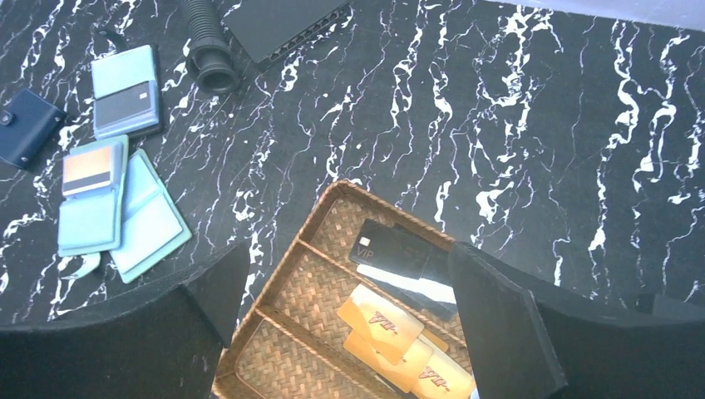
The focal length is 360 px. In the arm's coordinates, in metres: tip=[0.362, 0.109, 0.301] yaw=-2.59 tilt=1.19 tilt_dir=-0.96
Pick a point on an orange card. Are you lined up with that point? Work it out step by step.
Orange card: at (402, 371)
Where the gripper would land if it went straight down: (376, 289)
Offset right in the image ~ 0.023 m
Offset up in the image ~ -0.085 m
Image right, in the arm's axes = (cos(yaw), sin(yaw)) = (cos(-2.59), sin(-2.59)) = (-0.852, -0.524)
Image up, in the arm's axes = (-sin(yaw), cos(yaw)) = (0.524, -0.852)
Move = offset right * image right + offset up * image up = 0.023 * (-0.852, -0.524) + (-0.085) * (0.524, -0.852) = (-0.064, 0.060) m
New position = tip + move = (0.362, 0.109) + (-0.064, 0.060) = (0.298, 0.169) m
Length of the move = sqrt((-0.064)**2 + 0.060**2) = 0.088 m
Lined up (within 0.02 m)? 0.088 >= 0.02, so no
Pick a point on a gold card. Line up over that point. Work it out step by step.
Gold card: at (387, 327)
Where the gripper would land if it went straight down: (376, 289)
Offset right in the image ~ 0.009 m
Offset up in the image ~ -0.039 m
Image right, in the arm's axes = (cos(yaw), sin(yaw)) = (cos(-2.59), sin(-2.59)) = (-0.852, -0.524)
Image up, in the arm's axes = (-sin(yaw), cos(yaw)) = (0.524, -0.852)
Move = offset right * image right + offset up * image up = 0.009 * (-0.852, -0.524) + (-0.039) * (0.524, -0.852) = (-0.028, 0.029) m
New position = tip + move = (0.362, 0.109) + (-0.028, 0.029) = (0.334, 0.138) m
Length of the move = sqrt((-0.028)**2 + 0.029**2) = 0.040 m
Lined up before moving (within 0.02 m)? 0.040 >= 0.02, so no
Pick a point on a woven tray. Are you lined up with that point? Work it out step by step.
Woven tray: at (287, 361)
Where the gripper would land if it went straight down: (376, 289)
Offset right in the image ~ -0.107 m
Offset up in the image ~ -0.074 m
Image right, in the arm's axes = (cos(yaw), sin(yaw)) = (cos(-2.59), sin(-2.59)) = (-0.852, -0.524)
Image up, in the arm's axes = (-sin(yaw), cos(yaw)) = (0.524, -0.852)
Move = offset right * image right + offset up * image up = -0.107 * (-0.852, -0.524) + (-0.074) * (0.524, -0.852) = (0.052, 0.119) m
New position = tip + move = (0.362, 0.109) + (0.052, 0.119) = (0.414, 0.228) m
Length of the move = sqrt(0.052**2 + 0.119**2) = 0.130 m
Lined up (within 0.02 m)? 0.130 >= 0.02, so no
